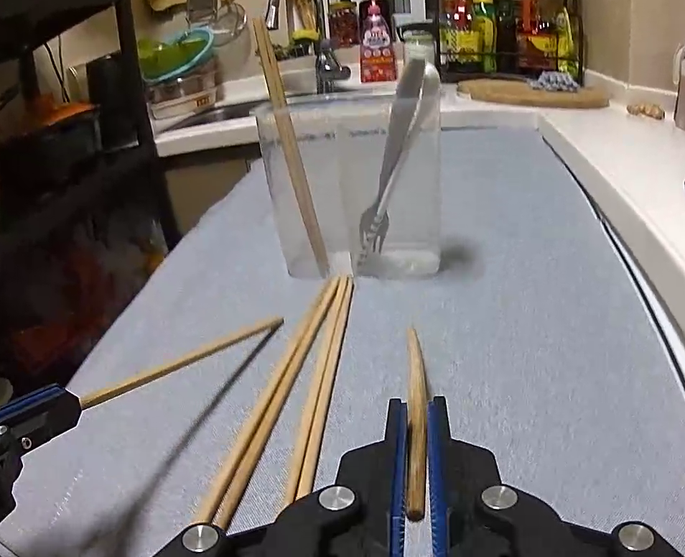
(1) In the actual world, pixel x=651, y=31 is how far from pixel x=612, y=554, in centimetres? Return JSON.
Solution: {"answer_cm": 100.4}
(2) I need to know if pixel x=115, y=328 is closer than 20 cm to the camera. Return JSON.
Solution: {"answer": false}
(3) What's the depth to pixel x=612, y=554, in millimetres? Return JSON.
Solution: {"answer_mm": 55}
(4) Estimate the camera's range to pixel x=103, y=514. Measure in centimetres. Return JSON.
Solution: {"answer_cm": 20.9}
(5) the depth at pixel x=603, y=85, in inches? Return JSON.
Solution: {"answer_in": 33.5}
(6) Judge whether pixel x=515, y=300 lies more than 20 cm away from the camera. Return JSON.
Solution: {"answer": true}
